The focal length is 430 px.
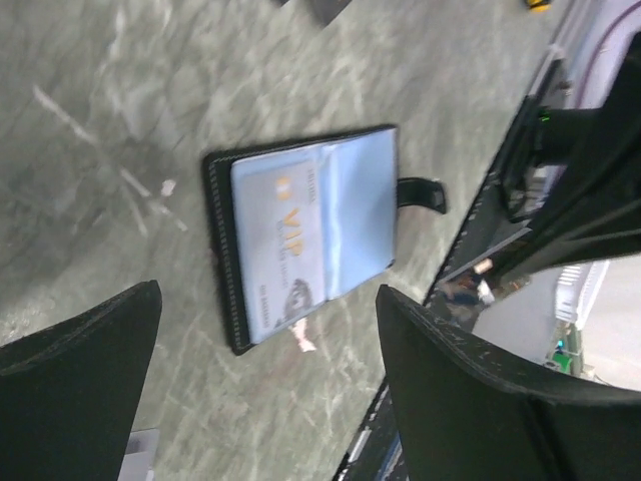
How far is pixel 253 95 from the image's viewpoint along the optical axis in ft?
0.690

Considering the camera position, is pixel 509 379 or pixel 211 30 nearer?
pixel 509 379

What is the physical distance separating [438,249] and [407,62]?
0.165 meters

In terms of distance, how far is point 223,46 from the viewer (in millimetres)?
193

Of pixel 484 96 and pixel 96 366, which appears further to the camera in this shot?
pixel 484 96

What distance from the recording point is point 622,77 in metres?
0.197

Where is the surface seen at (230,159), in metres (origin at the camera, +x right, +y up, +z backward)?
(-0.042, 0.038, -0.200)

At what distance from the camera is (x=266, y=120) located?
8.66 inches

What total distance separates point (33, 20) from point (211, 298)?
13.5 cm

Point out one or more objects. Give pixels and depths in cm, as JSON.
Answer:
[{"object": "pale credit card marked VIP", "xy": [286, 242], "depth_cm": 23.4}]

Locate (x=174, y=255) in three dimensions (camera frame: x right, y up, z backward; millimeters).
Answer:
(-67, -7, -193)

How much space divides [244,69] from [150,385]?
0.509ft

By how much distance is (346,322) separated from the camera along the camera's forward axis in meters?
0.307

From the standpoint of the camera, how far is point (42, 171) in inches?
5.72

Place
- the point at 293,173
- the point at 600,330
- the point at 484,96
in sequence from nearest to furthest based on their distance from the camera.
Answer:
1. the point at 293,173
2. the point at 484,96
3. the point at 600,330

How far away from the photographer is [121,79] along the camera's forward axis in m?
0.161

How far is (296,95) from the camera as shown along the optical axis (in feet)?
0.762

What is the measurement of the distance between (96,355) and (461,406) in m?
0.078
